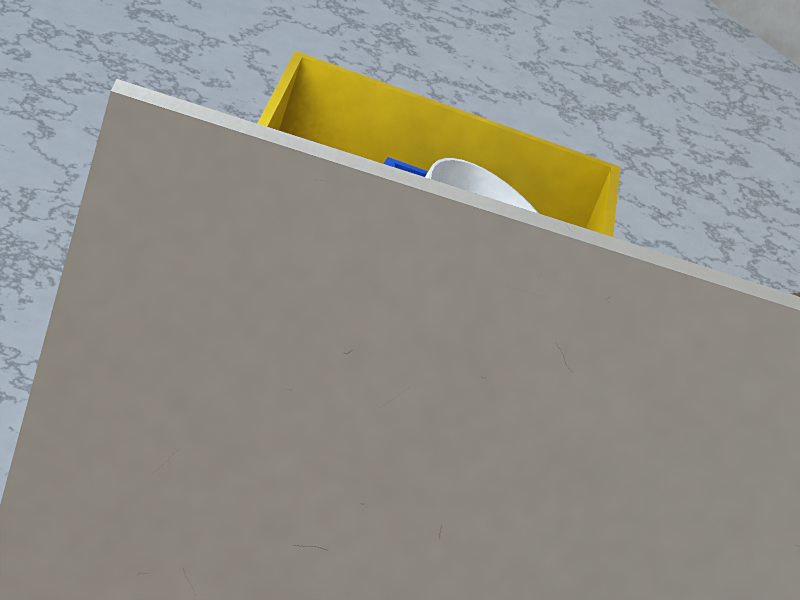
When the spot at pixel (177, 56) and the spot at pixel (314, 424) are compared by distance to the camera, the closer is the spot at pixel (314, 424).
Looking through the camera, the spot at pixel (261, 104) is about 4.52 m away.
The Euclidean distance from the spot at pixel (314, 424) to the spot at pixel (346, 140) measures 0.94 m.
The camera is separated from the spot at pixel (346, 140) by 2.33 m.
